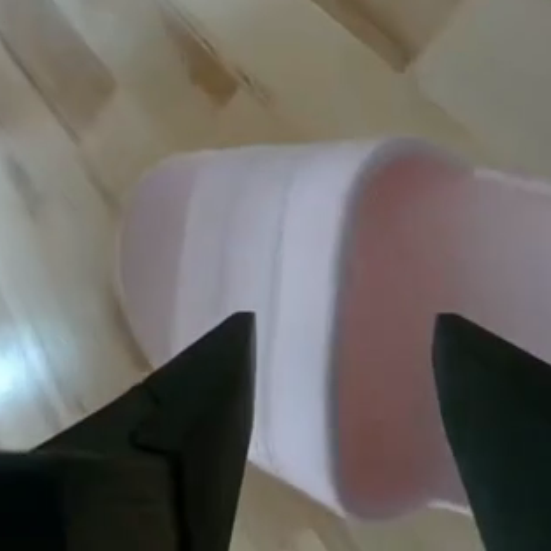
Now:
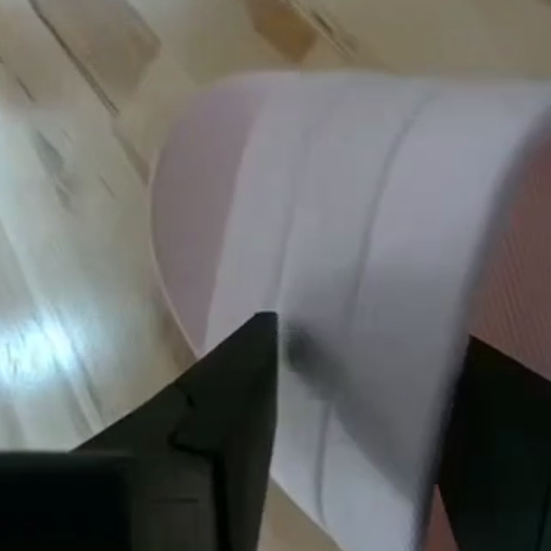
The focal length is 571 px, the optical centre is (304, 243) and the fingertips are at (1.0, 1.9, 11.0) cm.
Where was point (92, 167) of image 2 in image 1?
[56, 186]
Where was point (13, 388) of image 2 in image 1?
out of view
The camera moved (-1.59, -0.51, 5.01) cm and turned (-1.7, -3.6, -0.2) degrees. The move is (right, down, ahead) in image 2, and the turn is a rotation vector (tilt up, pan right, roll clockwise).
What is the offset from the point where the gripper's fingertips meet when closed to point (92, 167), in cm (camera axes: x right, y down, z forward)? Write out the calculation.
Same point in image 1: (56, 186)
Lens distortion: small
Without the rotation = (56, 186) rotated by (1.7, 3.6, 0.2) degrees = (97, 170)
Shift in x = 97 − 92 = 5 px, too small to triangulate
Depth ≈ 25.2 cm
Right of the camera = (x − centre x) × depth / focal length = (92 − 304) × 25.2 / 571 = -9.4 cm
Down from the camera = (y − centre y) × depth / focal length = (167 − 243) × 25.2 / 571 = -3.4 cm
From the fingertips = (right, down, depth) − fingertips = (-9.4, -3.4, 25.2) − (1.0, 1.9, 11.0) = (-10.4, -5.3, 14.2) cm
Between the fingers? no
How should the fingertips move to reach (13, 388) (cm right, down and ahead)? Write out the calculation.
Same point in image 1: out of view, so can't triangulate
Depth ≈ 27.2 cm
Right of the camera ≈ -14.0 cm
Down from the camera ≈ 7.0 cm
From the fingertips = (right, down, depth) − fingertips = (-14.0, 7.0, 27.2) − (1.0, 1.9, 11.0) = (-15.0, 5.1, 16.2) cm
Between the fingers? no
